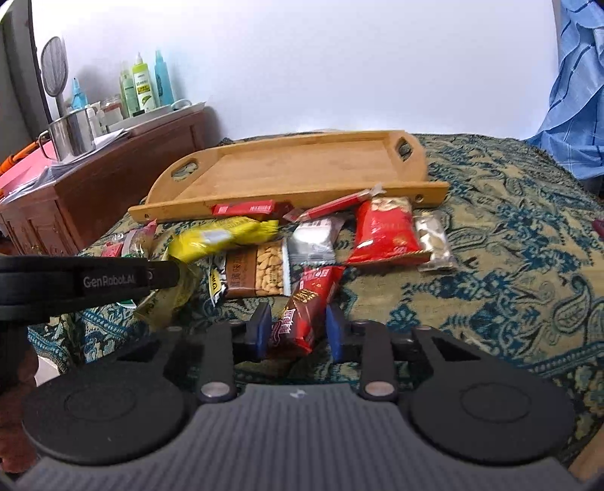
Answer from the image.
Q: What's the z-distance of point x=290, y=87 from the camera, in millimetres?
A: The depth is 652mm.
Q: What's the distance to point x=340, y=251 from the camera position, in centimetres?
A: 23.1cm, roughly.
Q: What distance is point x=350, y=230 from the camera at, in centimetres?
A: About 25.1cm.
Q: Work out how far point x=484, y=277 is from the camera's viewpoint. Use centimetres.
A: Around 18.0cm.
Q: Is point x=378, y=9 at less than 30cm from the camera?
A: no
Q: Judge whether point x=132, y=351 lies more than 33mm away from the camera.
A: yes
